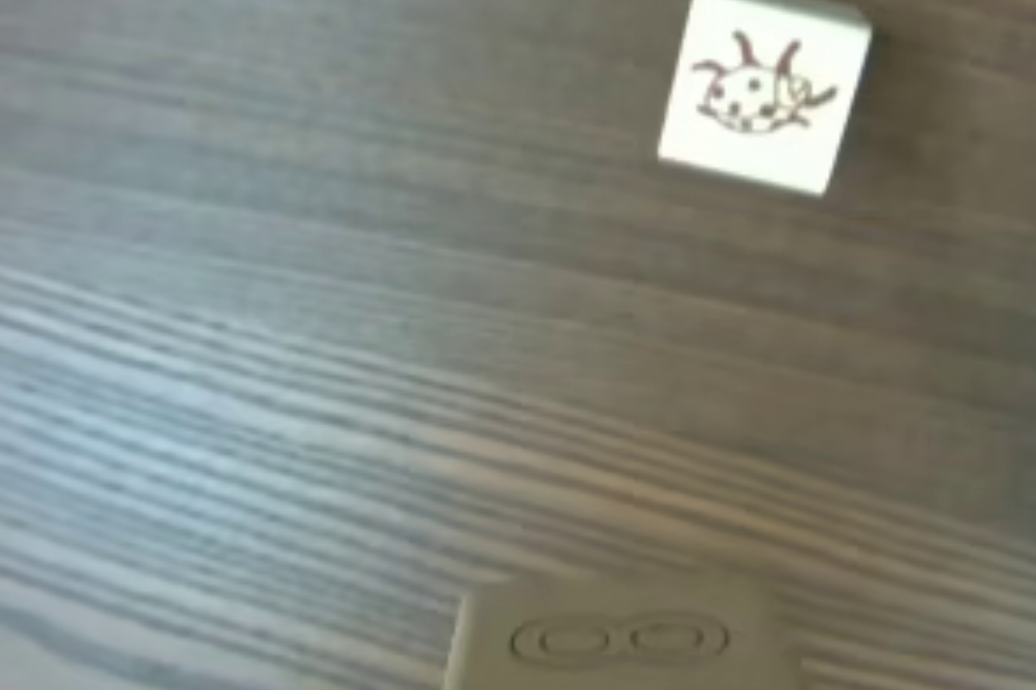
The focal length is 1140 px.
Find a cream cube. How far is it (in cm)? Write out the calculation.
Pixel: (768, 43)
Endpoints: (680, 64), (849, 106)
Size in the image = sqrt((849 - 680)^2 + (106 - 64)^2) = 174 px
True size: about 2.9 cm
Distance = focal length * true size / size in the image = 1140 * 2.9 / 174 = 19.0 cm
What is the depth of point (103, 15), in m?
0.257
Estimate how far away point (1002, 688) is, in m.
0.307
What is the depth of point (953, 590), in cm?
29.6
